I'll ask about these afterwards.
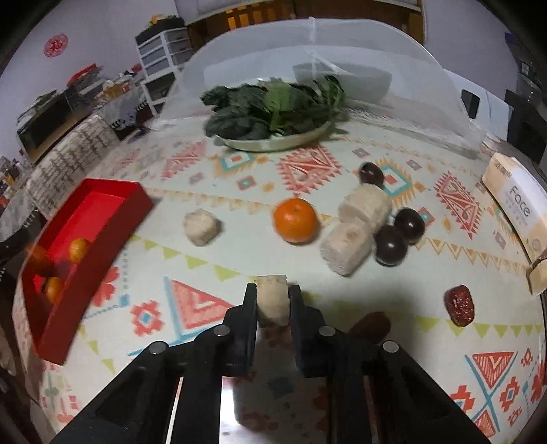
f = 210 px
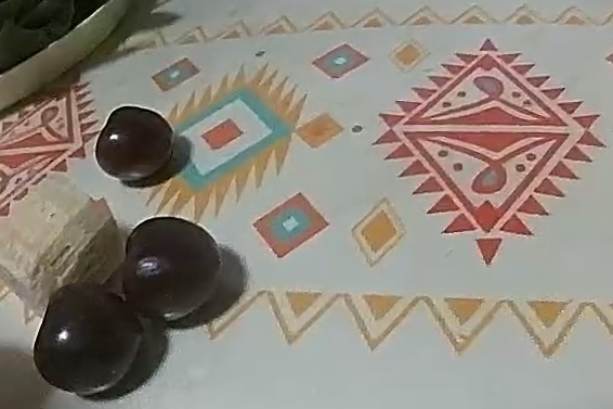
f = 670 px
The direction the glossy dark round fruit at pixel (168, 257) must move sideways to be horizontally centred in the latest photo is right.
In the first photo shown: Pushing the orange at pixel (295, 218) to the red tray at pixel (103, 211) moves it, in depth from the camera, farther
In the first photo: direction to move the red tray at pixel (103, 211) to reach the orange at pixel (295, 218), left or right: right
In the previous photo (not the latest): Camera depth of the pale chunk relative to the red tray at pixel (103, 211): closer.
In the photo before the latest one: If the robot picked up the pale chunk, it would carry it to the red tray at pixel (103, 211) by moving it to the left in the frame.
